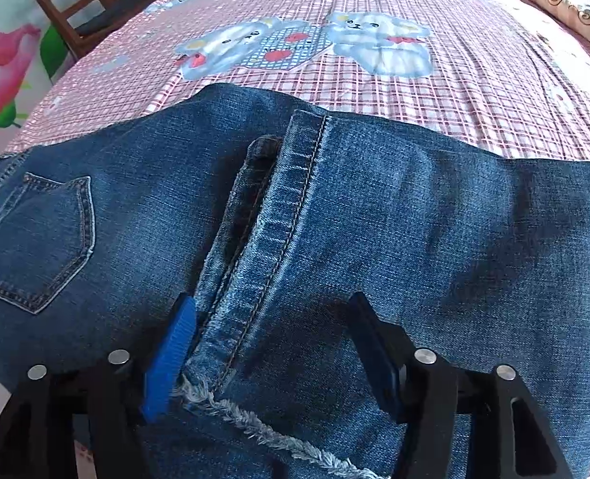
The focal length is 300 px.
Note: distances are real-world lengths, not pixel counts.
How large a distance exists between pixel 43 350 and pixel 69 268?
0.055m

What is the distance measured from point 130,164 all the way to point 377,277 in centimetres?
16.2

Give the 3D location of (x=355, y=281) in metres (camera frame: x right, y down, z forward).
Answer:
(0.026, 0.018, 0.126)

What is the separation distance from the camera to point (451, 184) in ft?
0.444

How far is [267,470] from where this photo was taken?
0.094 metres

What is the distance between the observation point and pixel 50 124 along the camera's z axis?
26.8cm

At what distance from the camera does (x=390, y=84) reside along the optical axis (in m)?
0.207

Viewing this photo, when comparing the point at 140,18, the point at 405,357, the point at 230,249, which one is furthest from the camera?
the point at 140,18

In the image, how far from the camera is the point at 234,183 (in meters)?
0.151

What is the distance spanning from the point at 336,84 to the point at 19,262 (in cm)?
28.0

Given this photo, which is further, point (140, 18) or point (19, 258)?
point (140, 18)

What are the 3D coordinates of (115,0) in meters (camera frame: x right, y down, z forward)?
(-0.780, -1.068, 0.814)

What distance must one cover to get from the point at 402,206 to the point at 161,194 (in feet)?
0.424

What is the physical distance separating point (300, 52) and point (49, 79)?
4.754 feet

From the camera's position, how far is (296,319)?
0.401 ft

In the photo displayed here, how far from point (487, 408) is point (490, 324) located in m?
0.057

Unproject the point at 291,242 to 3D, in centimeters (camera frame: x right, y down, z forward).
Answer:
(-0.1, 0.1, 13.3)

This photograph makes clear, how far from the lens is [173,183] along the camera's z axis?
0.159 m

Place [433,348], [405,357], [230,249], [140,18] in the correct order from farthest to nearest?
[140,18], [230,249], [433,348], [405,357]

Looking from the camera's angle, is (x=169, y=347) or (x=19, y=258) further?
(x=19, y=258)

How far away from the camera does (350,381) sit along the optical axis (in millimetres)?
108

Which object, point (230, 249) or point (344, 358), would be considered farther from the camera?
point (230, 249)

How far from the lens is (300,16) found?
300mm
